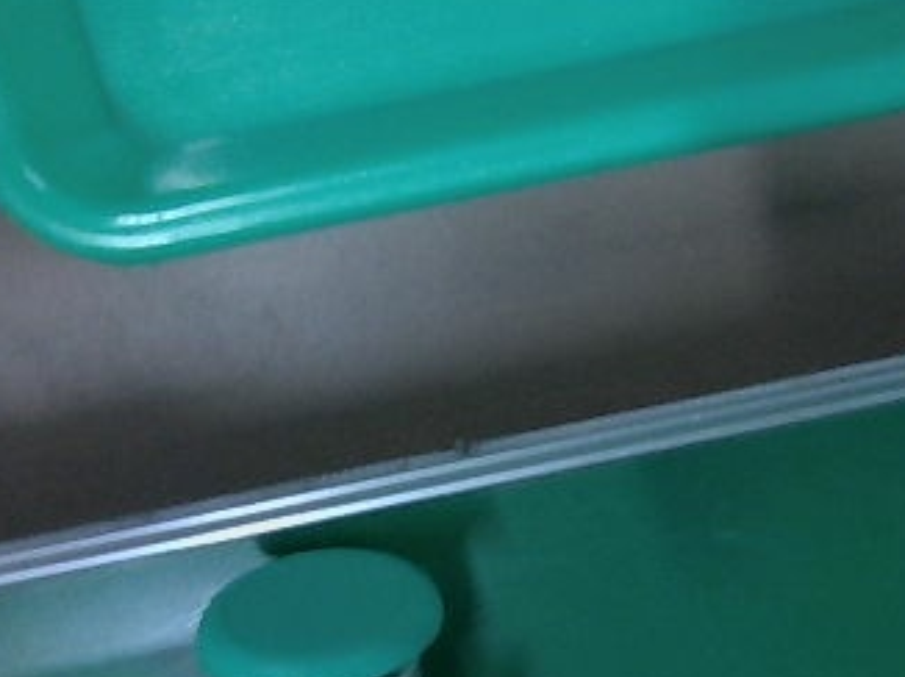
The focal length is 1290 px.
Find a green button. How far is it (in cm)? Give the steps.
Location: (315, 625)
Endpoints: (201, 625), (440, 625)
Span in the image = 440 - 201 = 239 px
Real span ≈ 3.8 cm
Distance from the camera = focal length × real span / span in the image = 1290 × 3.8 / 239 = 20.5 cm
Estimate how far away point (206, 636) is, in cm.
20.9
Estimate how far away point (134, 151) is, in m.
0.263
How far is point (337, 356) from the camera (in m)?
0.284
